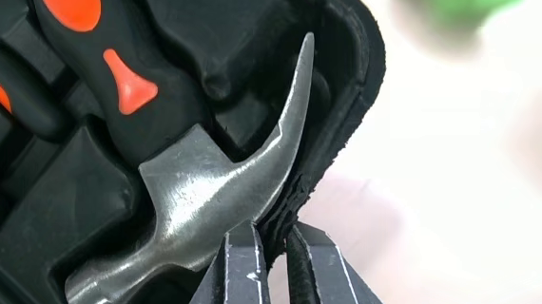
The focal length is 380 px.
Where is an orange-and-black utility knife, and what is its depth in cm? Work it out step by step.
Pixel: (95, 25)
Opposite edges: (77, 72), (148, 26)
Size in pixels = √((148 − 77)² + (72 − 26)²) = 85 px
Actual size ≈ 2.6 cm
Depth = focal length × actual size / size in pixels = 380 × 2.6 / 85 = 11.6 cm
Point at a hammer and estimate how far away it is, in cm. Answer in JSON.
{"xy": [204, 194], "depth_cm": 10.3}
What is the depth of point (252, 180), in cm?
10.0
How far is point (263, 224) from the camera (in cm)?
10.2
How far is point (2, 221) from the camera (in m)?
0.13
